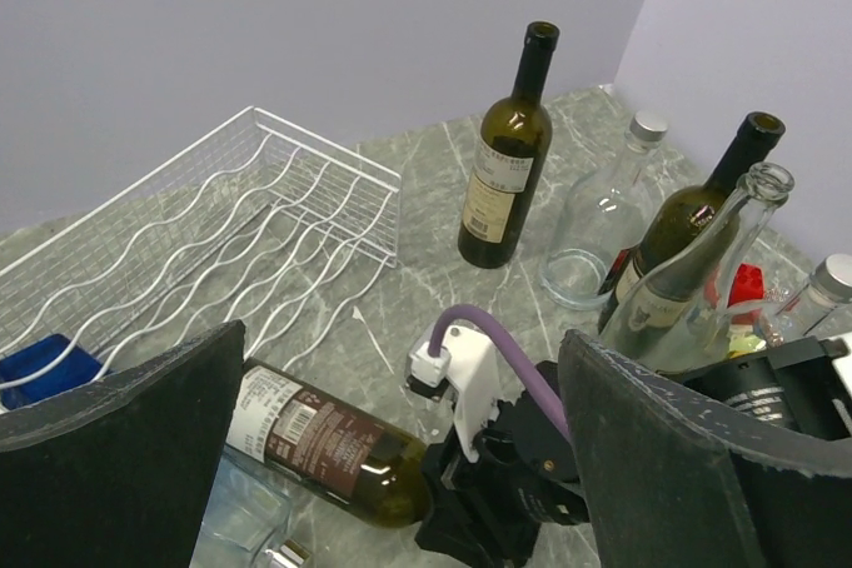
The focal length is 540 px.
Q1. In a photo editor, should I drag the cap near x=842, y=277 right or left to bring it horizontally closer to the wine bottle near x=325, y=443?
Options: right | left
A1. left

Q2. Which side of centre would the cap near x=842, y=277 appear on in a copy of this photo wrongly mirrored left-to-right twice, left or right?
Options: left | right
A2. right

